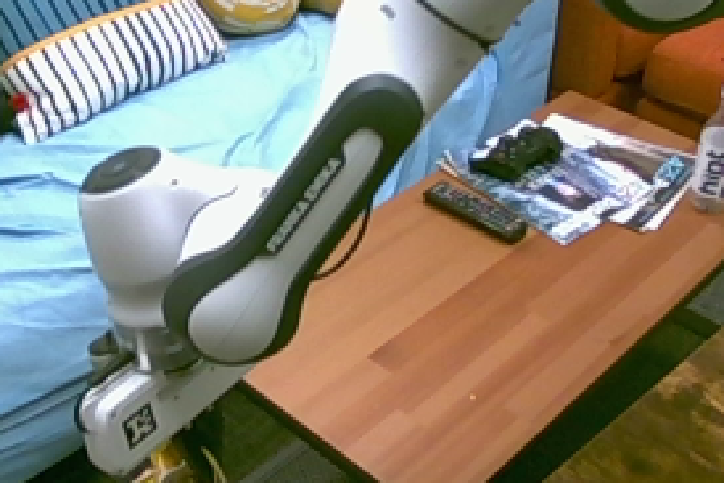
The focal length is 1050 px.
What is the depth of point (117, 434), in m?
0.871
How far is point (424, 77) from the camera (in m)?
0.733
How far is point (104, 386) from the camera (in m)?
0.869
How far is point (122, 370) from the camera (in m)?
0.877
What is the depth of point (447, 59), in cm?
73.9
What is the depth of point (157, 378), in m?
0.893
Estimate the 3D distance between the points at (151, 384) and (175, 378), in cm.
3.0
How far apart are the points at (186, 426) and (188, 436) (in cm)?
1.3
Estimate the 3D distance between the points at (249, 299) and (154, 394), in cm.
20.1
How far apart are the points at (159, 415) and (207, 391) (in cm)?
5.5
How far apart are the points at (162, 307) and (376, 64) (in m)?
0.284
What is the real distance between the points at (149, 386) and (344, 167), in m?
0.293
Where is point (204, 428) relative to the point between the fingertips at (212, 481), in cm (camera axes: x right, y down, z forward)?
0.0, -6.0, -4.3
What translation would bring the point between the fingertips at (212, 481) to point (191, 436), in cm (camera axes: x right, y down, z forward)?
-1.0, -5.5, -5.4
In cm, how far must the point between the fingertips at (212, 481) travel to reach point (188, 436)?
8.1
